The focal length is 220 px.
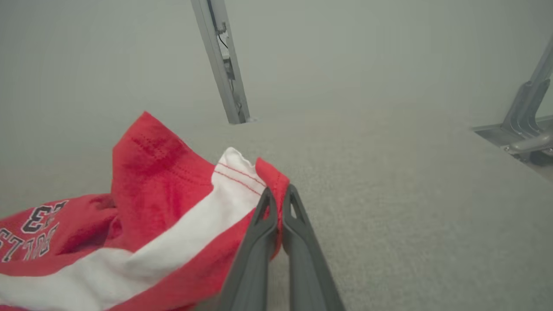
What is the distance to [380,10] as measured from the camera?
57.4 cm

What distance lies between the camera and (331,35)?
0.600 m

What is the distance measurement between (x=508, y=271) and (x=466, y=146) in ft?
0.549

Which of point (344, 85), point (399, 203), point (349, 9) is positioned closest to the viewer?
point (399, 203)

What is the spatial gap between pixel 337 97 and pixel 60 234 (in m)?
0.696

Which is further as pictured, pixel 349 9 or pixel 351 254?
pixel 349 9

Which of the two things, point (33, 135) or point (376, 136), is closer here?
point (376, 136)

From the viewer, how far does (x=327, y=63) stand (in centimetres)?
63.8

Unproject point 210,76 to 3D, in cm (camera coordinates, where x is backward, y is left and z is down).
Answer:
(-62.4, 18.5, -22.1)

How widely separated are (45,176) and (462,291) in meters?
0.524

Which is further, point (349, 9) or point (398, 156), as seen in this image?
point (349, 9)

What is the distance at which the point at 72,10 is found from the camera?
0.500 metres

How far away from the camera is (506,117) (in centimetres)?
79.5

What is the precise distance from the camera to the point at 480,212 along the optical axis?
0.584ft

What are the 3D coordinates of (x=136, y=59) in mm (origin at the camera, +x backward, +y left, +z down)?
(-575, 366, -251)

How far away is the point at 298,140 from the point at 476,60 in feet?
2.425

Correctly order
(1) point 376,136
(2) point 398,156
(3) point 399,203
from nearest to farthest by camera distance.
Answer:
1. (3) point 399,203
2. (2) point 398,156
3. (1) point 376,136

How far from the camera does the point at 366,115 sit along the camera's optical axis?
1.177 ft

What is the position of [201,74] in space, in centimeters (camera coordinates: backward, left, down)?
(-61.7, 21.0, -22.4)

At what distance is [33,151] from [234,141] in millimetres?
792

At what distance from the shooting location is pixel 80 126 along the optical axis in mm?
645

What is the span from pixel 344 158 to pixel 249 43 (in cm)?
47.6

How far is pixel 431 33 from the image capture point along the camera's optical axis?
2.014 feet
